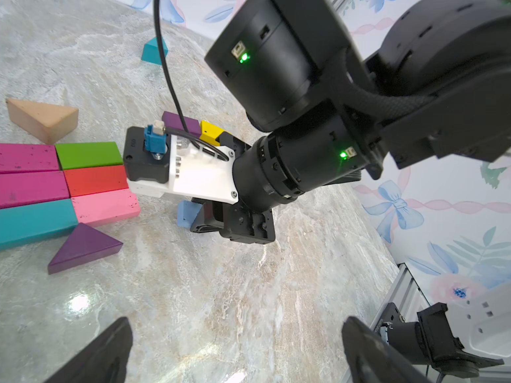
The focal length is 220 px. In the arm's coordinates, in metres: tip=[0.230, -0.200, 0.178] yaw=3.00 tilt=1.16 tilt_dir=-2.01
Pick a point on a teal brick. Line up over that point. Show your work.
Teal brick: pixel (28, 222)
Where the gripper would land: (140, 346)
Error right in the picture ~ -0.119 m
Error up in the picture ~ 0.082 m
Picture right, in the arm's axes = (cos(yaw), sin(yaw)) = (cos(3.00), sin(3.00)) = (-0.990, 0.141)
Picture up, in the arm's axes = (-sin(yaw), cos(yaw)) = (-0.141, -0.990)
Move = error right * picture right + error up * picture up = -0.119 * (-0.990, 0.141) + 0.082 * (-0.141, -0.990) = (0.106, -0.098) m
Goal = tip + move = (0.230, -0.200) + (0.106, -0.098) = (0.336, -0.298) m
Distance to move = sqrt(0.106**2 + (-0.098)**2) = 0.144 m
Lined up before moving (within 0.02 m)? 0.144 >= 0.02, so no
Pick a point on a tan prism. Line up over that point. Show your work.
Tan prism: pixel (43, 119)
Where the gripper would land: (140, 346)
Error right in the picture ~ -0.144 m
Error up in the picture ~ 0.176 m
Picture right, in the arm's axes = (cos(yaw), sin(yaw)) = (cos(3.00), sin(3.00)) = (-0.990, 0.141)
Picture up, in the arm's axes = (-sin(yaw), cos(yaw)) = (-0.141, -0.990)
Move = error right * picture right + error up * picture up = -0.144 * (-0.990, 0.141) + 0.176 * (-0.141, -0.990) = (0.118, -0.195) m
Goal = tip + move = (0.230, -0.200) + (0.118, -0.195) = (0.348, -0.395) m
Distance to move = sqrt(0.118**2 + (-0.195)**2) = 0.228 m
Lined up before moving (within 0.02 m)? 0.228 >= 0.02, so no
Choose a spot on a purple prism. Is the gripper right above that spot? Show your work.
Purple prism: pixel (82, 247)
Where the gripper would land: (140, 346)
Error right in the picture ~ -0.073 m
Error up in the picture ~ 0.066 m
Picture right, in the arm's axes = (cos(yaw), sin(yaw)) = (cos(3.00), sin(3.00)) = (-0.990, 0.141)
Picture up, in the arm's axes = (-sin(yaw), cos(yaw)) = (-0.141, -0.990)
Move = error right * picture right + error up * picture up = -0.073 * (-0.990, 0.141) + 0.066 * (-0.141, -0.990) = (0.063, -0.076) m
Goal = tip + move = (0.230, -0.200) + (0.063, -0.076) = (0.293, -0.276) m
Distance to move = sqrt(0.063**2 + (-0.076)**2) = 0.099 m
Lined up (within 0.02 m)? 0.099 >= 0.02, so no
